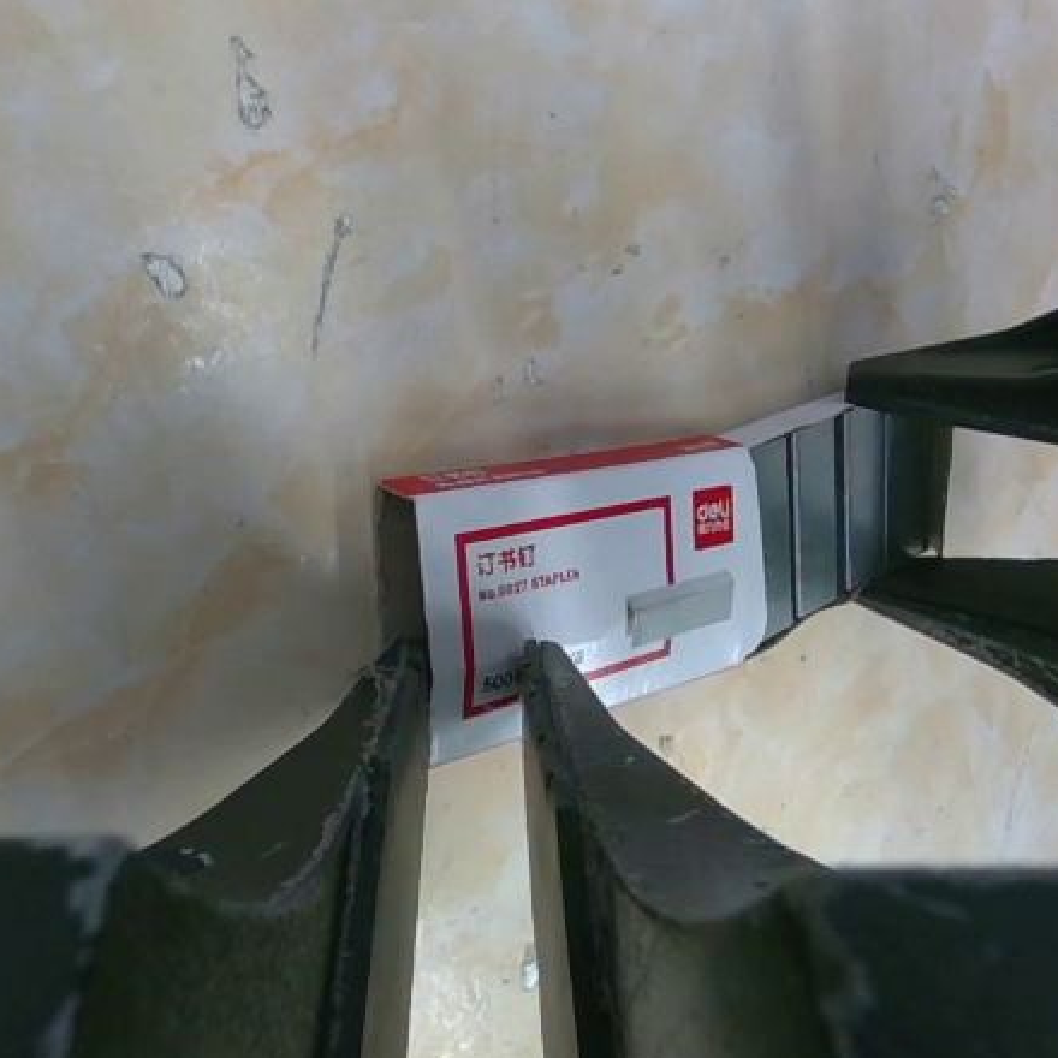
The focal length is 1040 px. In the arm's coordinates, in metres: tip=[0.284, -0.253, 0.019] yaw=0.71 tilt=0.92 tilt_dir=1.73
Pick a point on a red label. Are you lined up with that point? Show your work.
Red label: at (712, 498)
Going straight down, the gripper lands at: (471, 668)
Offset right in the image ≈ 0.047 m
Offset up in the image ≈ 0.023 m
Image right, in the arm's axes = (cos(yaw), sin(yaw)) = (cos(0.71), sin(0.71)) = (0.758, 0.652)
Image up, in the arm's axes = (-sin(yaw), cos(yaw)) = (-0.652, 0.758)
Move = offset right × image right + offset up × image up = 0.047 × (0.758, 0.652) + 0.023 × (-0.652, 0.758) = (0.021, 0.048) m
Target = tip + move = (0.284, -0.253) + (0.021, 0.048) = (0.305, -0.205) m
Distance to move = √(0.021² + 0.048²) = 0.052 m
Lined up (within 0.02 m)? 0.052 ≥ 0.02, so no
